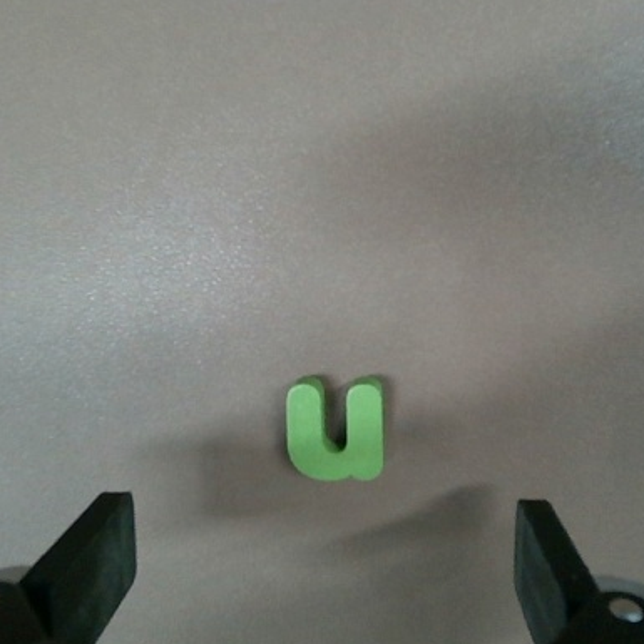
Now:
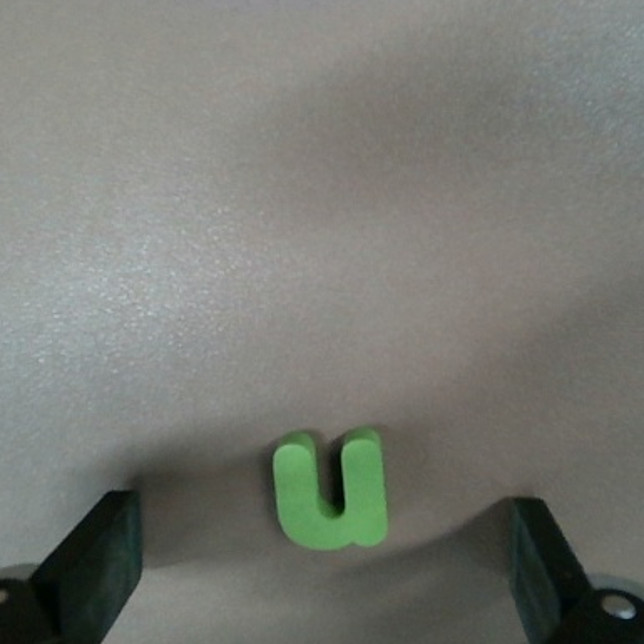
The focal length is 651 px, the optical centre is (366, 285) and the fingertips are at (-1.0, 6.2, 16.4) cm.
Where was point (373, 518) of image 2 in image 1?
[370, 456]
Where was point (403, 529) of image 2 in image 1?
[398, 471]
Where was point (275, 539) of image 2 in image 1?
[282, 468]
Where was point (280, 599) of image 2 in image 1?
[283, 526]
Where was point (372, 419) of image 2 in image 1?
[378, 370]
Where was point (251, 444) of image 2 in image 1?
[266, 386]
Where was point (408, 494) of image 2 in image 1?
[405, 441]
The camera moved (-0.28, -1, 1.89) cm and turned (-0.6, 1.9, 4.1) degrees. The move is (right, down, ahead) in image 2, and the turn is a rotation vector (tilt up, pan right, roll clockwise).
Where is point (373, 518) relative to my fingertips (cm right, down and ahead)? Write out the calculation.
Match in image 1: (370, 456)
Lens distortion: small
Corrected for the turn = (370, 456) rotated by (0.6, -1.9, -4.1) degrees = (360, 449)
Parallax in y = 449 − 518 = -69 px
Pixels from centre = 449 − 285 = 164 px
Depth = (focal length × move down − pixels from centre × move ahead) ÷ parallax = (651 × (-1) − 164 × 1.89) ÷ (-69) = (-651 − 309.96) ÷ (-69) = -960.96 ÷ (-69) = 13.9 cm
Right of the camera = (x − centre x) × depth ÷ focal length = (373 − 366) × 13.9 ÷ 651 = 0.1 cm
Down from the camera = (y − centre y) × depth ÷ focal length = (518 − 285) × 13.9 ÷ 651 = 5.0 cm
Offset = (right, down, depth) − fingertips = (0.1, 5.0, 13.9) − (-1.0, 6.2, 16.4) = (1.1, -1.2, -2.5) cm
If I closed now, would that point be between the fingertips? maybe
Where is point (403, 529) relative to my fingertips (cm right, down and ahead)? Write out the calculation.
Match in image 1: (398, 471)
Lens distortion: small
Corrected for the turn = (398, 471) rotated by (0.6, -1.9, -4.1) degrees = (389, 461)
Parallax in y = 461 − 529 = -68 px
Pixels from centre = 461 − 285 = 176 px
Depth = (focal length × move down − pixels from centre × move ahead) ÷ parallax = (651 × (-1) − 176 × 1.89) ÷ (-68) = (-651 − 332.64) ÷ (-68) = -983.64 ÷ (-68) = 14.5 cm
Right of the camera = (x − centre x) × depth ÷ focal length = (403 − 366) × 14.5 ÷ 651 = 0.8 cm
Down from the camera = (y − centre y) × depth ÷ focal length = (529 − 285) × 14.5 ÷ 651 = 5.4 cm
Offset = (right, down, depth) − fingertips = (0.8, 5.4, 14.5) − (-1.0, 6.2, 16.4) = (1.8, -0.8, -1.9) cm
If I closed now, would that point be between the fingertips? yes
